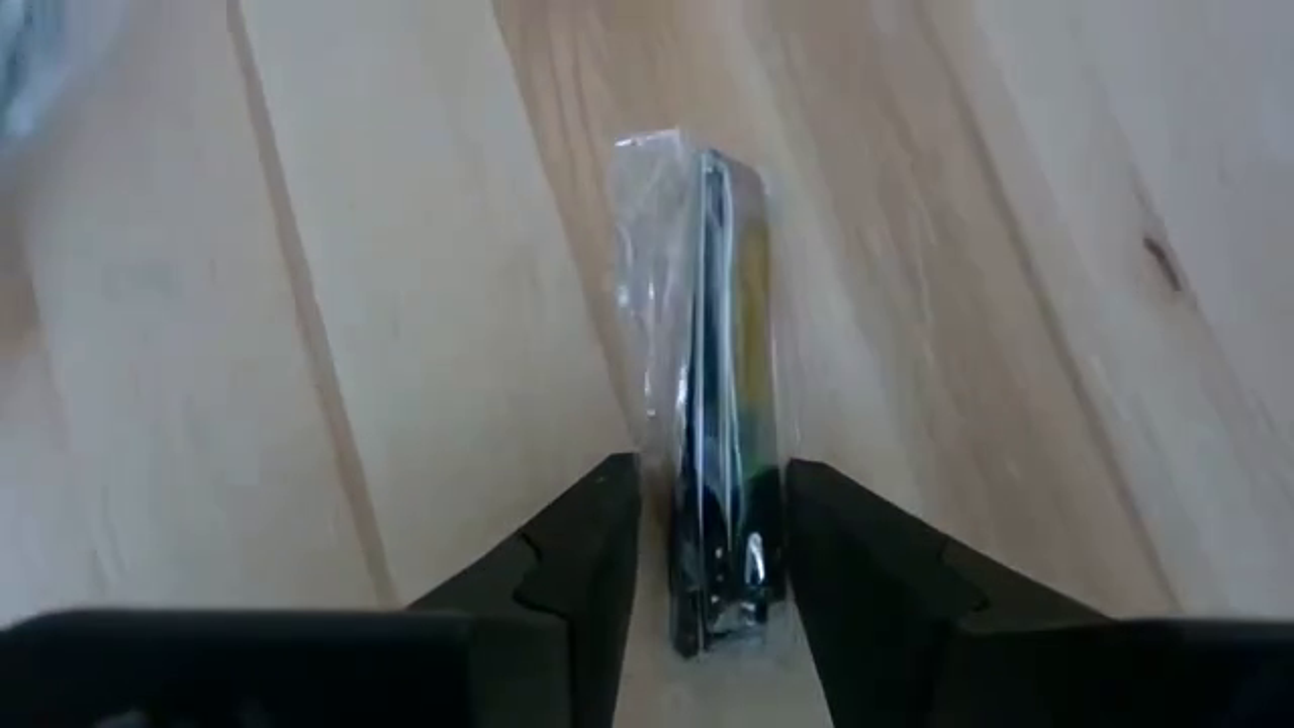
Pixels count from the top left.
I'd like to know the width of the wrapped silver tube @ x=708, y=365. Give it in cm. Maybe 2.0 cm.
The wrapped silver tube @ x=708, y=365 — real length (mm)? About 74 mm.
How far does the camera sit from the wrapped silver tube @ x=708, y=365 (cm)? Approximately 9.4 cm.
